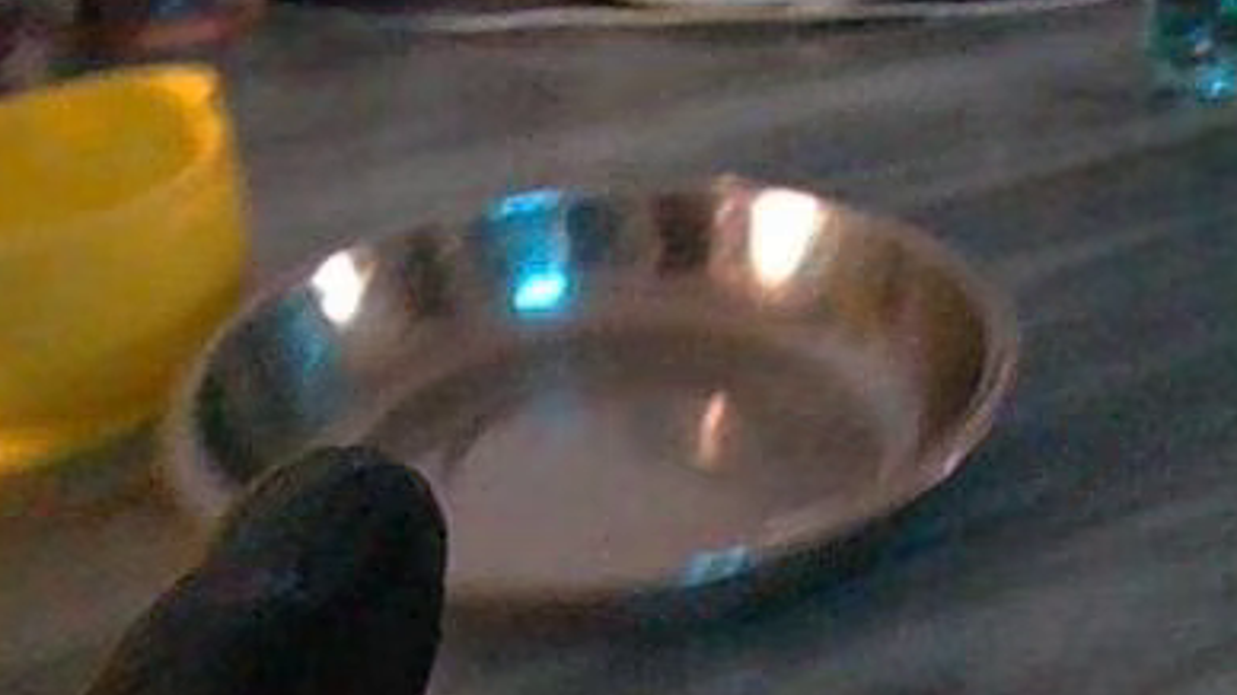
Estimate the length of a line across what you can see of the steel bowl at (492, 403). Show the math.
Actual span ≈ 15.0 cm
Endpoints: (168, 421), (1009, 375)
Apparent span = √((1009 − 168)² + (421 − 375)²) = 842 px
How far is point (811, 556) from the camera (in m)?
0.20
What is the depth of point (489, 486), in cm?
25.9
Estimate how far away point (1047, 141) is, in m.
0.42
